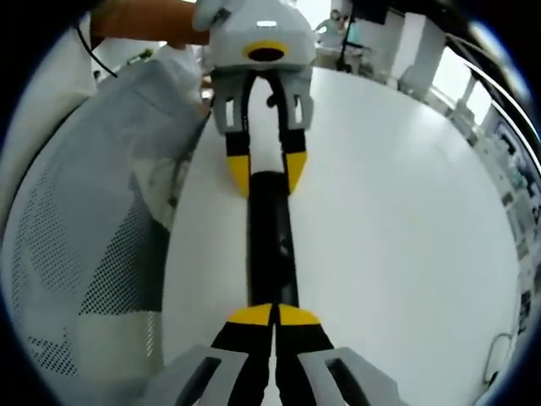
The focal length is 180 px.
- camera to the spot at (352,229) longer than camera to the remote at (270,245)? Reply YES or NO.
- YES
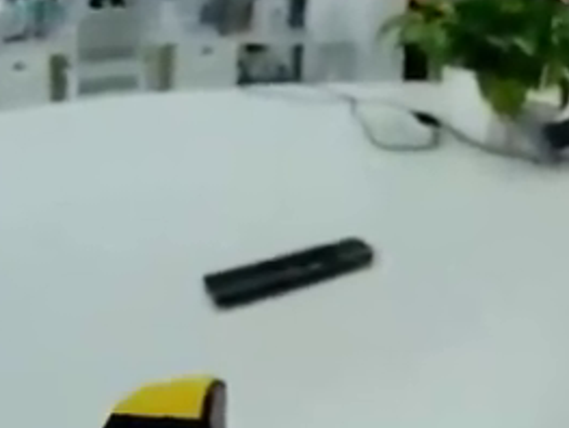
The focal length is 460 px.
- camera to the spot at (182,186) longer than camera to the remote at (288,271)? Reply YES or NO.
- YES
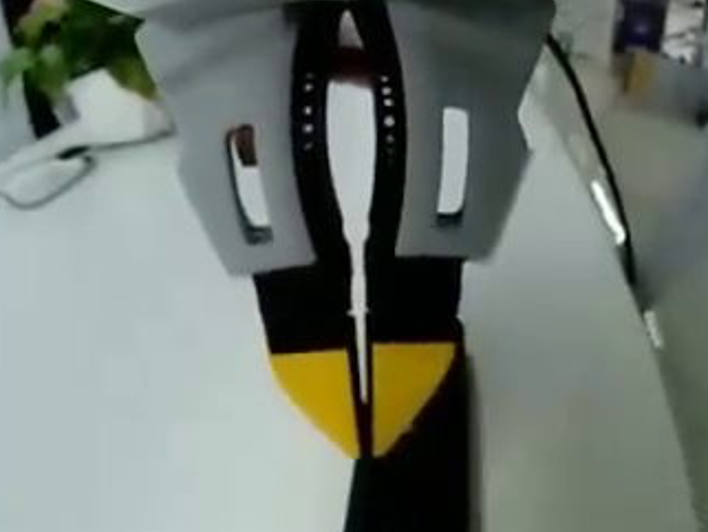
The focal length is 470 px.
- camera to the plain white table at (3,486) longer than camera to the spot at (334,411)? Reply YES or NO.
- YES
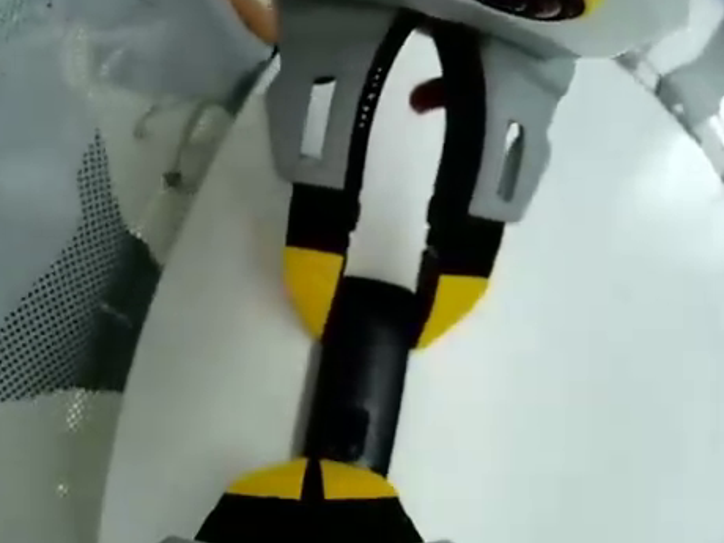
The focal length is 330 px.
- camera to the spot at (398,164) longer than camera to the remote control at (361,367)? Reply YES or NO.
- YES
